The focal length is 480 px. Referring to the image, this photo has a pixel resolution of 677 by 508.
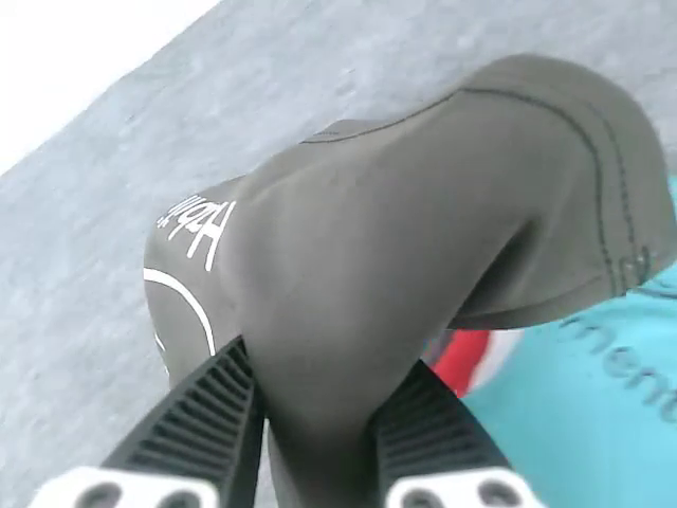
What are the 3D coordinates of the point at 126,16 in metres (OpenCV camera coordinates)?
(-0.163, -0.175, 0.351)

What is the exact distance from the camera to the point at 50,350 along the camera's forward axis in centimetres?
32.6

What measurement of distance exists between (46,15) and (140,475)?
35.6cm

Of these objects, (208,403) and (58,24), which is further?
(58,24)

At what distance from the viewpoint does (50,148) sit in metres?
0.38

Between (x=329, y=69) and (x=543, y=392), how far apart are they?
0.26 m

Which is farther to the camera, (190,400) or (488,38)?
(488,38)

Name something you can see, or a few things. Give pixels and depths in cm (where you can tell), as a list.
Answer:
- dark shirt (423, 202)
- teal shirt (592, 414): 19.5 cm

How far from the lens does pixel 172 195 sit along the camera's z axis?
0.34 meters

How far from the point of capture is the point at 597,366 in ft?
0.66

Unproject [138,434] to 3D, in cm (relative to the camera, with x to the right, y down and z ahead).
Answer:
(-3.8, 3.3, 8.7)

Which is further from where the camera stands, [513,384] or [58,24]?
[58,24]

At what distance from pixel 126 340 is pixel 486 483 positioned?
0.29m

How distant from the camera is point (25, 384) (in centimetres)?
32.2

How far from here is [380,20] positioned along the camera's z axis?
351 mm

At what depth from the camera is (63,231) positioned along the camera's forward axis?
354 millimetres

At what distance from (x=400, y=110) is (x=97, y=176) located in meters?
0.23

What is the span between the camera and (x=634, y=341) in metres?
0.20
